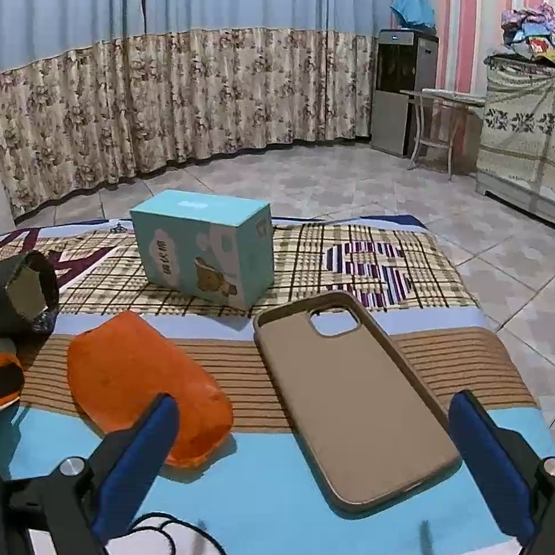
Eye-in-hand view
Width across the teal box @ (203, 246), please. In centimetres, please. A rough figure will do. Just the number.

8

